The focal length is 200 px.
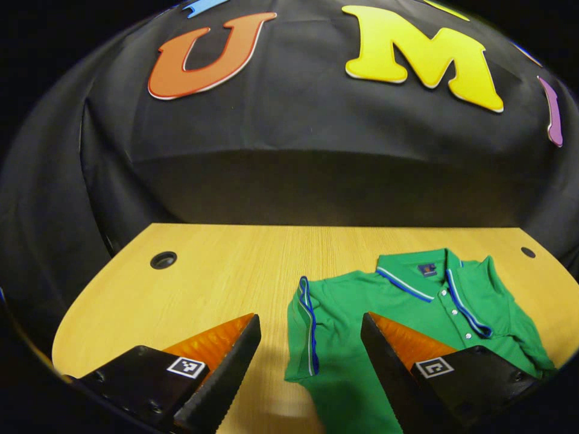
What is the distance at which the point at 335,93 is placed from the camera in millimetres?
234

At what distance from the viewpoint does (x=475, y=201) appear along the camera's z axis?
1.017 feet

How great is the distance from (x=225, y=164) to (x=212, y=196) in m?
0.088

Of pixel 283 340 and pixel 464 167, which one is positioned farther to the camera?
pixel 464 167

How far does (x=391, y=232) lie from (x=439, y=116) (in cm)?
29.8

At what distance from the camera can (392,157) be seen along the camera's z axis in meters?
0.288

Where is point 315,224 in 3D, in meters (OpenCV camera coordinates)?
(0.054, 0.018, 0.399)

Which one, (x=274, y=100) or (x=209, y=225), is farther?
(x=209, y=225)

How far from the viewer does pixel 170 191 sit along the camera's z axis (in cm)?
37.1

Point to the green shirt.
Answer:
(414,313)

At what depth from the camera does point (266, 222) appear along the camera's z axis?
0.406 meters

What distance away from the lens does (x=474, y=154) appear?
243mm

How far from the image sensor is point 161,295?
24.4cm

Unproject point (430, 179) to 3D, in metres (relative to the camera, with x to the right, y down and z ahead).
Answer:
(0.276, -0.087, 0.303)

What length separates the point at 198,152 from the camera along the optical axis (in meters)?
0.306

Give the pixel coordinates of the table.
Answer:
[202,283]

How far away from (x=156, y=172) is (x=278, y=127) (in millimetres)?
278

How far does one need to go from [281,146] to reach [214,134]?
12.0 centimetres
